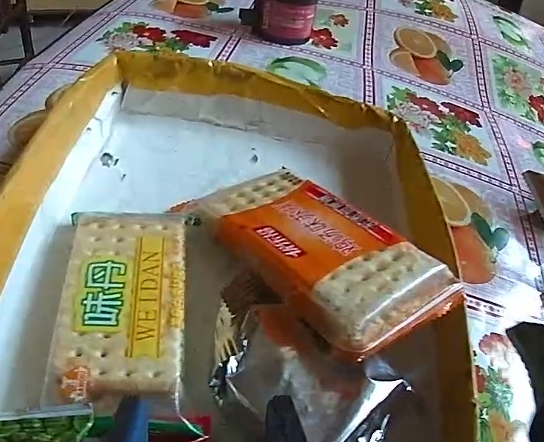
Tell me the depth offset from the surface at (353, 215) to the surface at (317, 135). 8 cm more distance.
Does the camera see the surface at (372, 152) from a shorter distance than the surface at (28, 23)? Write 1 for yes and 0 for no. 1
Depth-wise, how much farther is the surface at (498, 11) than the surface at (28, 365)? The surface at (498, 11) is farther by 38 cm.
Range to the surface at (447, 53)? The surface at (447, 53) sits about 44 cm away.
